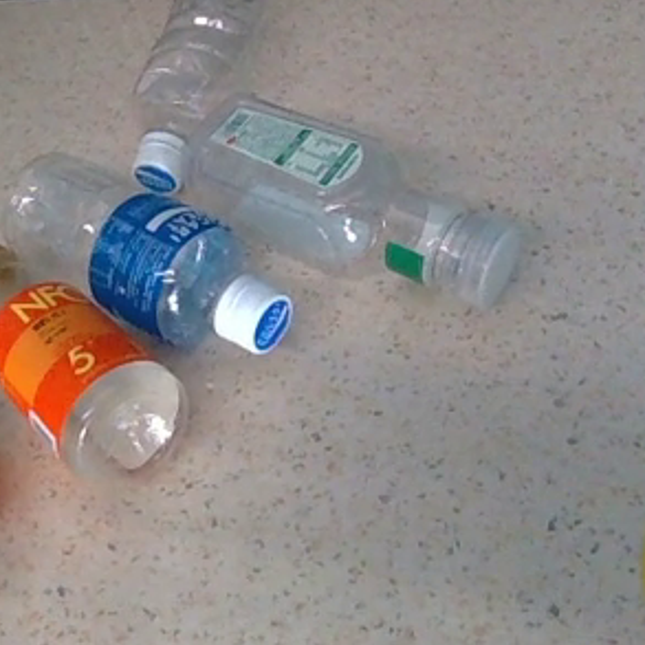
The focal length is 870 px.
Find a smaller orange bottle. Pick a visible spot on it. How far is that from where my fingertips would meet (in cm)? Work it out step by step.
Where the fingertips would meet: pixel (214, 533), depth ~ 9.3 cm
Smaller orange bottle: pixel (106, 408), depth ~ 34.0 cm
Forward = object depth - fingertip depth = 34.0 - 9.3 = 24.7 cm
Right of the fingertips ~ -3.9 cm
Down from the fingertips ~ 4.2 cm
Distance = sqrt(forward**2 + right**2 + down**2) = sqrt(24.7**2 + (-3.9)**2 + 4.2**2) = 25.4 cm
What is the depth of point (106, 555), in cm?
35.8
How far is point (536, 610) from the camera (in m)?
0.301
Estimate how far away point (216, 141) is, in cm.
42.8
